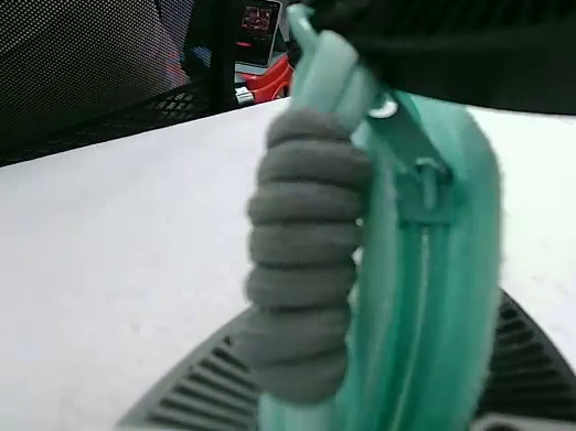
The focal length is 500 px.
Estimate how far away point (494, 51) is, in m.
0.063
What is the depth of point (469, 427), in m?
0.075
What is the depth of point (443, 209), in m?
0.081
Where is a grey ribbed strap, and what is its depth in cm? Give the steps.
Location: (305, 209)
Opposite edges: (283, 398), (319, 113)
Size in pixels = √((319 − 283)² + (398 − 113)²) = 287 px
True size ≈ 4.1 cm
Distance from the camera = focal length × true size / size in pixels = 500 × 4.1 / 287 = 7.1 cm
